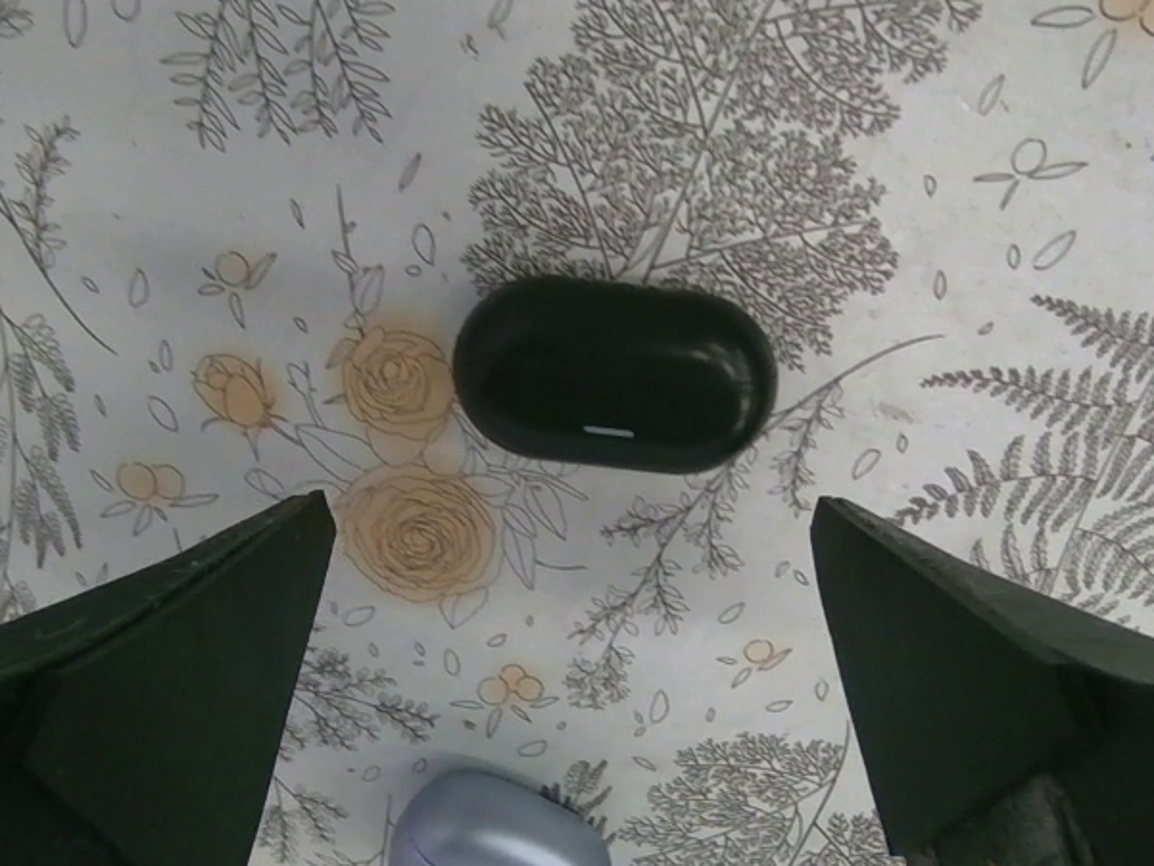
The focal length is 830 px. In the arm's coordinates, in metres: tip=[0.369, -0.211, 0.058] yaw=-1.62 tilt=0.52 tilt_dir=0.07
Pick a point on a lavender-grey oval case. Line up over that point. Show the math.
Lavender-grey oval case: pixel (477, 822)
Spot straight below the gripper: (577, 462)
Offset right in the image: about -0.027 m
Offset up in the image: about -0.107 m
Image right, in the arm's axes = (cos(yaw), sin(yaw)) = (cos(-1.62), sin(-1.62)) = (-0.049, -0.999)
Image up, in the arm's axes = (-sin(yaw), cos(yaw)) = (0.999, -0.049)
Move = offset right * image right + offset up * image up = -0.027 * (-0.049, -0.999) + (-0.107) * (0.999, -0.049) = (-0.106, 0.032) m
New position = tip + move = (0.369, -0.211) + (-0.106, 0.032) = (0.263, -0.179) m
Length of the move = sqrt((-0.106)^2 + 0.032^2) = 0.111 m
Lined up already (within 0.02 m)? 0.111 >= 0.02, so no
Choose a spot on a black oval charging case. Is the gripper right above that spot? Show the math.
Black oval charging case: pixel (613, 375)
Spot straight below the gripper: (577, 462)
Offset right in the image: about 0.007 m
Offset up in the image: about 0.020 m
Image right, in the arm's axes = (cos(yaw), sin(yaw)) = (cos(-1.62), sin(-1.62)) = (-0.049, -0.999)
Image up, in the arm's axes = (-sin(yaw), cos(yaw)) = (0.999, -0.049)
Move = offset right * image right + offset up * image up = 0.007 * (-0.049, -0.999) + 0.020 * (0.999, -0.049) = (0.020, -0.008) m
New position = tip + move = (0.369, -0.211) + (0.020, -0.008) = (0.389, -0.219) m
Length of the move = sqrt(0.020^2 + (-0.008)^2) = 0.022 m
Lined up (within 0.02 m)? 0.022 >= 0.02, so no
